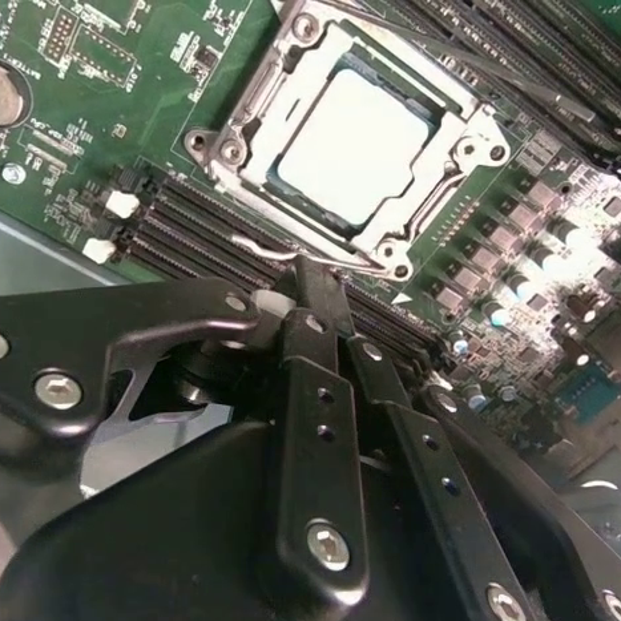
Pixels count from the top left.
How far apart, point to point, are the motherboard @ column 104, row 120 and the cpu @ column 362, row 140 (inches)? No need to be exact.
approx. 4 in
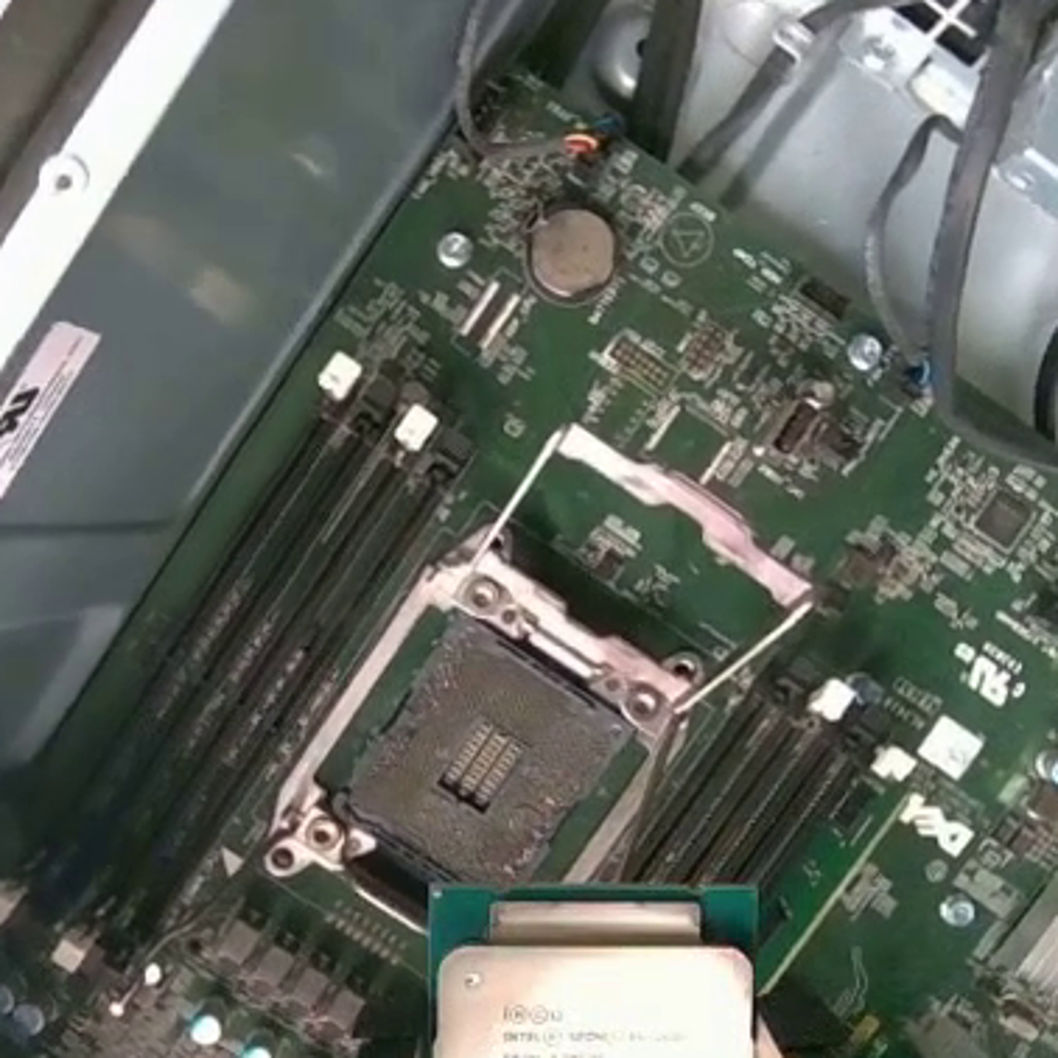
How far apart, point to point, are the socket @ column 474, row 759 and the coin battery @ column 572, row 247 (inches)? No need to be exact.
approx. 5 in
